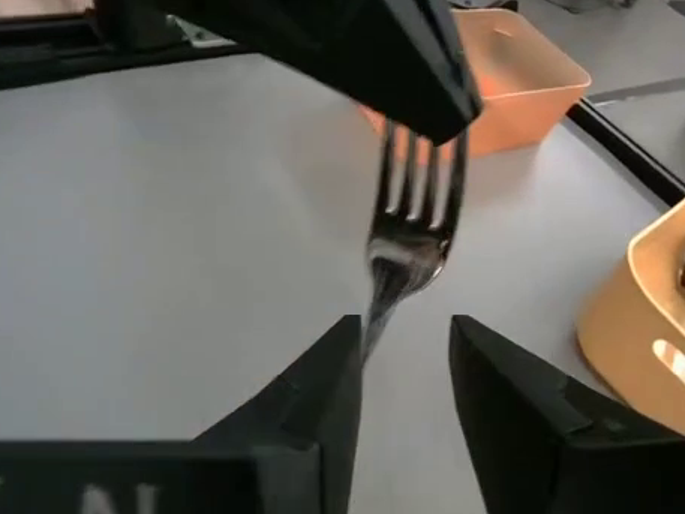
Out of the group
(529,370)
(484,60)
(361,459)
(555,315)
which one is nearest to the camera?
(529,370)

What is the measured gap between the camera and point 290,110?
0.413 meters

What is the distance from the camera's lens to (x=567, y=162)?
0.442 m

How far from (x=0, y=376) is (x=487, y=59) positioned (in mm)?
474

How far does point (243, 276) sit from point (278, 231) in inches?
1.70

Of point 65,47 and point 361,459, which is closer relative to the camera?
point 361,459

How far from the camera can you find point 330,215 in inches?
13.71

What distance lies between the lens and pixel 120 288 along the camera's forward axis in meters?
0.285

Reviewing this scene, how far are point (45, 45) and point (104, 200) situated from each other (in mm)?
160

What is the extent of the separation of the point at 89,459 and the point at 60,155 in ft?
1.175

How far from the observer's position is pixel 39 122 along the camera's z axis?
35.5 cm

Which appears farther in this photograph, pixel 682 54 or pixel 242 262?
pixel 682 54

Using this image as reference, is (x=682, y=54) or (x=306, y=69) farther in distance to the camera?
(x=682, y=54)

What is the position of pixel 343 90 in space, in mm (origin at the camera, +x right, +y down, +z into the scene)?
(1, -41, 119)

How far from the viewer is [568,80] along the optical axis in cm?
42.1

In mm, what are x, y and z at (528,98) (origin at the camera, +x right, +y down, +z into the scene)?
(149, -127, 382)

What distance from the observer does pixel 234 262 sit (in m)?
0.309

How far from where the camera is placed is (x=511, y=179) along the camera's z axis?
41.2 cm

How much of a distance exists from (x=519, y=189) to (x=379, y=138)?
0.411 feet

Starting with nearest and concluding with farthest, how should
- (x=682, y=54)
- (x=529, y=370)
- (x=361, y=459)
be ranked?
(x=529, y=370)
(x=361, y=459)
(x=682, y=54)

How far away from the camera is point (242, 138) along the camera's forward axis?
381 millimetres

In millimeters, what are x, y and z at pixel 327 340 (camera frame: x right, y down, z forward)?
(-3, 16, 92)

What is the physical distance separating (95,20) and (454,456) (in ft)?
1.364
